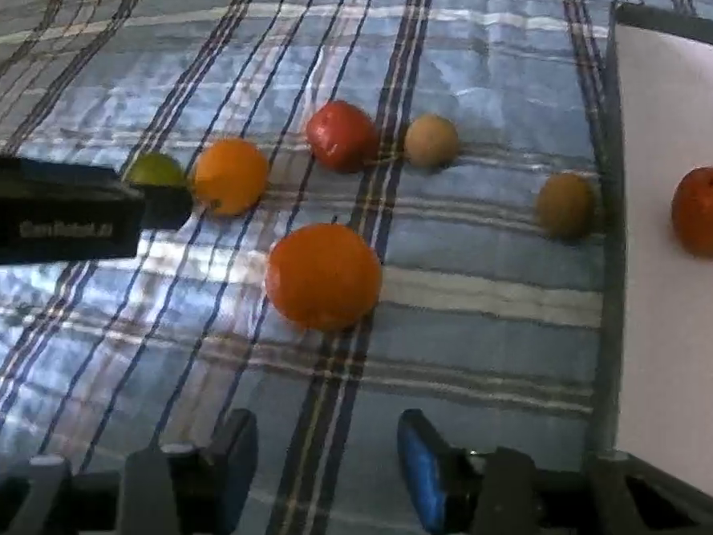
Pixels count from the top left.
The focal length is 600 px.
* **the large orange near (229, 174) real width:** 3.3 cm
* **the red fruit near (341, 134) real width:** 3.1 cm
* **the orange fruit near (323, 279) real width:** 4.0 cm
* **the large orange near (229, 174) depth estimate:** 24.6 cm
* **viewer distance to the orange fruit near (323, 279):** 19.6 cm
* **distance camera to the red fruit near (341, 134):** 25.1 cm
